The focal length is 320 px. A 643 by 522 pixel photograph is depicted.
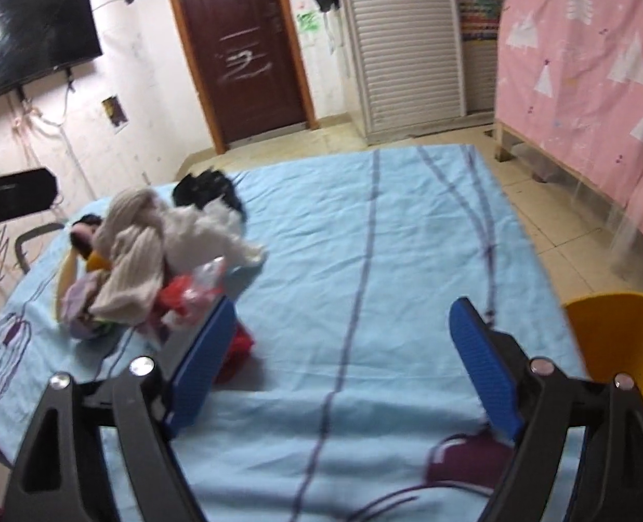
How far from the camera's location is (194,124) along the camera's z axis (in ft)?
7.705

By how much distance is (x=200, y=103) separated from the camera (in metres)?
2.224

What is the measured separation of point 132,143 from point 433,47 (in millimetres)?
2008

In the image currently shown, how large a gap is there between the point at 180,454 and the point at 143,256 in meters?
0.121

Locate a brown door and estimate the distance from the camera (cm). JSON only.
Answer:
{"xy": [238, 40], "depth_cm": 201.0}

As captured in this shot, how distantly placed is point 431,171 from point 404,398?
0.212m

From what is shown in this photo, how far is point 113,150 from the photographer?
1.432 metres

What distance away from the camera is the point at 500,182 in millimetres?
1442

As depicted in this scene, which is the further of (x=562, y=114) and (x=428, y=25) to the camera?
(x=428, y=25)

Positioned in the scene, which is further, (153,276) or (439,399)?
(153,276)

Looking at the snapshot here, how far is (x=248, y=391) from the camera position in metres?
0.158

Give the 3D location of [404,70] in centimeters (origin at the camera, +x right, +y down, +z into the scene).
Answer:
(51.3, -118.6, 170.8)

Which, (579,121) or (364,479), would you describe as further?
(579,121)

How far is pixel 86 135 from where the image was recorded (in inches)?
46.78

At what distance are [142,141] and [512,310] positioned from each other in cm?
222.3

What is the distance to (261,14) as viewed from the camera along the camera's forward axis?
1905 mm

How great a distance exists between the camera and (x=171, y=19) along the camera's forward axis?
172.0 centimetres

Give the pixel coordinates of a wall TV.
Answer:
(30,29)

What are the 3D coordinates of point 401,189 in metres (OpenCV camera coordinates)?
(0.068, -0.060, 0.263)
